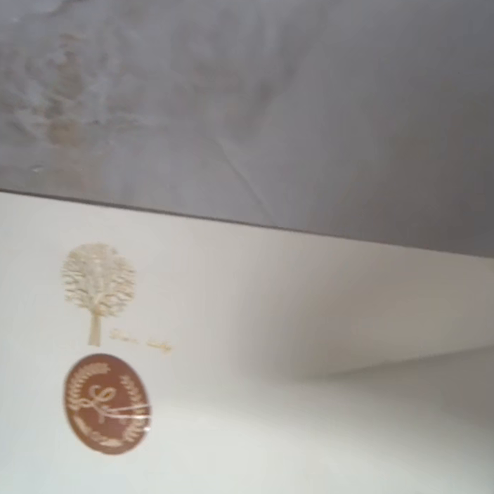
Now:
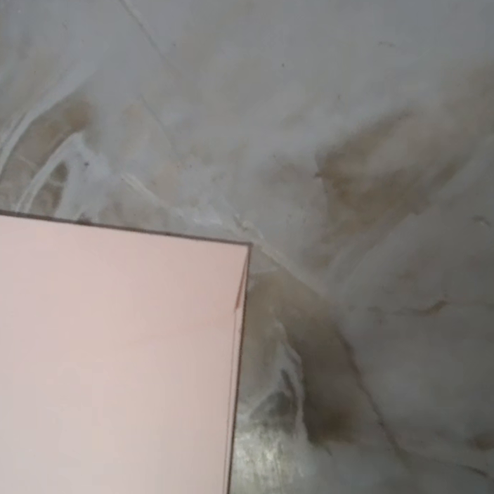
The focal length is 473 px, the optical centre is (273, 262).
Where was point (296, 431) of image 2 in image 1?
out of view
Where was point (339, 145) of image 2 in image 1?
[467, 357]
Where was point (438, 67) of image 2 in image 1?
out of view
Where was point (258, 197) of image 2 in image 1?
[380, 389]
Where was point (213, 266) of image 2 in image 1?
[329, 445]
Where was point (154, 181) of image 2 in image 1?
[269, 357]
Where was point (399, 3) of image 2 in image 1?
out of view
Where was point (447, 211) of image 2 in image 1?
out of view
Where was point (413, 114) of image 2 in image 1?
out of view
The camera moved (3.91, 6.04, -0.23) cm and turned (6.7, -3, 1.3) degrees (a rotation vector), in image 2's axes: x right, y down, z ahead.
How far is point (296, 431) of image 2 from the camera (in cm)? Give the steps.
Same point in image 1: out of view, so can't triangulate
Estimated depth: about 12.1 cm
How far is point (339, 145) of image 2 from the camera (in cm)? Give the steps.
Same point in image 1: (467, 357)
Lens distortion: small, but non-square pixels can throw off triangulation
Estimated depth: about 11.4 cm
